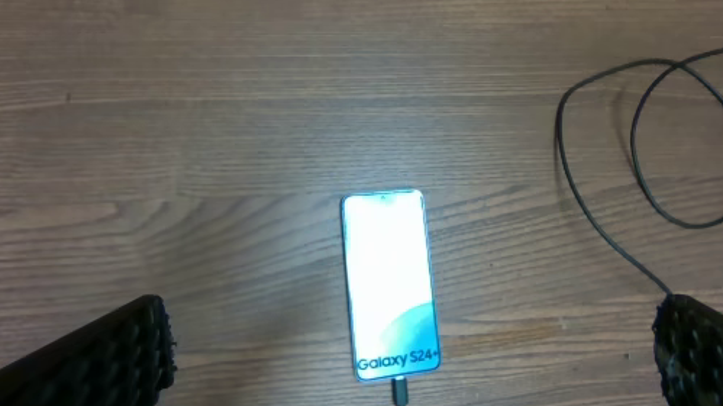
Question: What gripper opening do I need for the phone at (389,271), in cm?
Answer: A gripper closing on the phone at (389,271) needs an opening of about 7.3 centimeters.

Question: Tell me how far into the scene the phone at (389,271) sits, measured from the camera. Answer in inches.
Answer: Looking through the camera, the phone at (389,271) is about 16.4 inches away.

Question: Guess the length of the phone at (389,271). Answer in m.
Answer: Based on the photo, the length of the phone at (389,271) is estimated at 0.156 meters.

